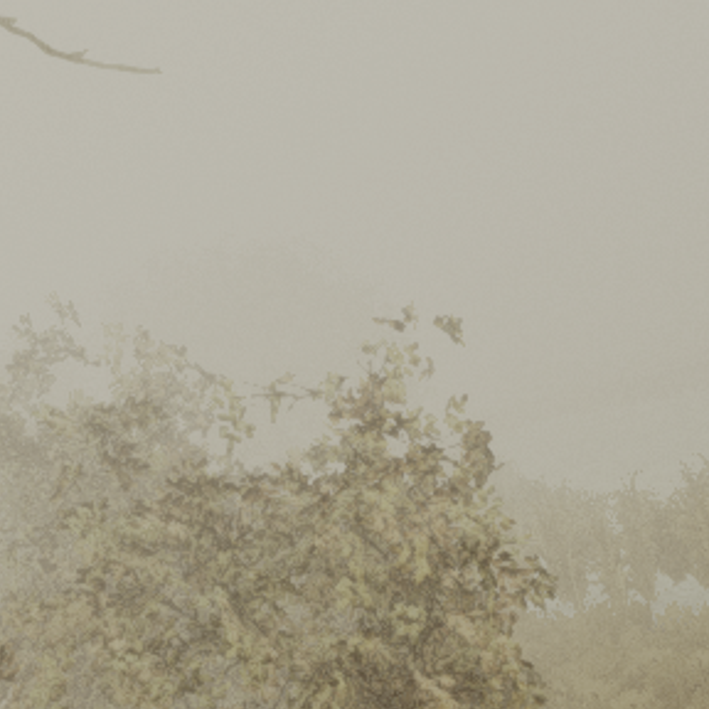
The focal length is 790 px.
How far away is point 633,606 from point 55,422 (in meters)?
10.1

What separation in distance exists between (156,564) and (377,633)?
2084 mm

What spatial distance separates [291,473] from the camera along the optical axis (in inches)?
290

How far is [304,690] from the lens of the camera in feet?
23.8

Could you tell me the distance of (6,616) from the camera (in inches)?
261

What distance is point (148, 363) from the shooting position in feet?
37.6

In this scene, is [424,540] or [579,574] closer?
[424,540]

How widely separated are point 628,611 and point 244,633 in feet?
30.0

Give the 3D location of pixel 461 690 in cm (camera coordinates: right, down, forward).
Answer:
(96, 295, 728)

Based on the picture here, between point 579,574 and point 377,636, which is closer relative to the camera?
point 377,636

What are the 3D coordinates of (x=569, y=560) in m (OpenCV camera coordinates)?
(4.01, 3.76, 14.97)

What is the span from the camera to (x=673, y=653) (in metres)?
11.2

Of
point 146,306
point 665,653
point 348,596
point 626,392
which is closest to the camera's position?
point 348,596

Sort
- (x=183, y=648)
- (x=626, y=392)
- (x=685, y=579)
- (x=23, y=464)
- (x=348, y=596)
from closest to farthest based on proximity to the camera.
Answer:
(x=348, y=596), (x=183, y=648), (x=23, y=464), (x=685, y=579), (x=626, y=392)

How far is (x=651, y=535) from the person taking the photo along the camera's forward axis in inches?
576

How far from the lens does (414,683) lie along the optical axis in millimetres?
7183

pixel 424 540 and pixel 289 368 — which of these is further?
pixel 289 368

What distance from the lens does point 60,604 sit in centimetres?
669

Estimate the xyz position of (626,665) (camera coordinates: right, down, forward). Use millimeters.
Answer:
(3565, 4026, 10661)
